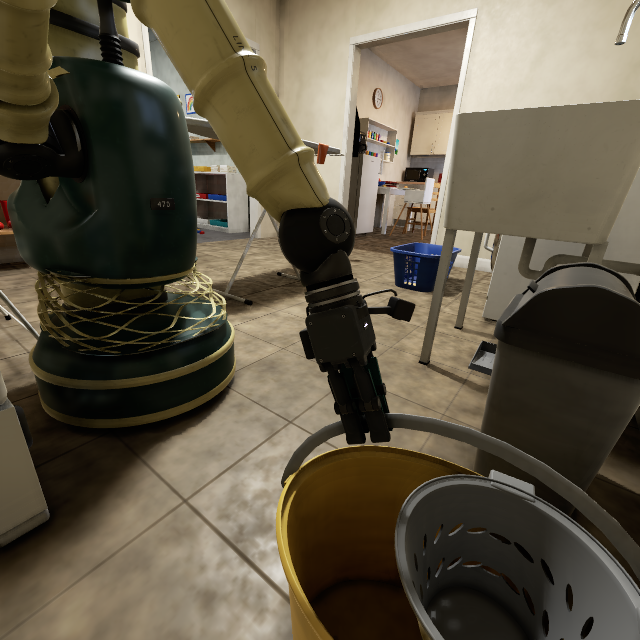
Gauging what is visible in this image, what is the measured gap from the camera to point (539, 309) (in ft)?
1.92

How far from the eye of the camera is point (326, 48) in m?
3.48

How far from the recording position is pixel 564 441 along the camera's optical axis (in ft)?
2.06

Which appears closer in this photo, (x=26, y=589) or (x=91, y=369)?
(x=26, y=589)

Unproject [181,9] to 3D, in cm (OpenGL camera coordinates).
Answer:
(-12.0, 26.8, -28.5)

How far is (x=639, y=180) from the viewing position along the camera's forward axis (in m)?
1.34

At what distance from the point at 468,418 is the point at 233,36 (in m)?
1.04

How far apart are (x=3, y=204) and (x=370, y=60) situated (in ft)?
17.68

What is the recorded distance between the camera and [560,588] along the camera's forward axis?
1.173 ft

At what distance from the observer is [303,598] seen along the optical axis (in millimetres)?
300

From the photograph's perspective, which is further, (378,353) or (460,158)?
(378,353)

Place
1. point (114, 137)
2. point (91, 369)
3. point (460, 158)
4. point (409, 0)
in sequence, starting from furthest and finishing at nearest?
point (409, 0), point (460, 158), point (91, 369), point (114, 137)

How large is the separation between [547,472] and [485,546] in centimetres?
16.4

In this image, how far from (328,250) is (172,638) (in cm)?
59.3

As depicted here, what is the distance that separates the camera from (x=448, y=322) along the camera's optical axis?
5.808 feet

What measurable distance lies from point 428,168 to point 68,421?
7382 mm

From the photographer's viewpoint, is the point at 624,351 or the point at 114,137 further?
the point at 114,137

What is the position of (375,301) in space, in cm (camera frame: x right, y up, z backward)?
(34.4, 11.5, -204.5)

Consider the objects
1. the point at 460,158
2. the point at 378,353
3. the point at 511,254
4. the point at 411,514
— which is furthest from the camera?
the point at 511,254

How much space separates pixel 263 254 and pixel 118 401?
8.535 feet

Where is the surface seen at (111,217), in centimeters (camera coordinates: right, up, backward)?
(-47.5, 23.4, -75.2)

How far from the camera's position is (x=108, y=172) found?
28.32 inches

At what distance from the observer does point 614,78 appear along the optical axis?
2319mm
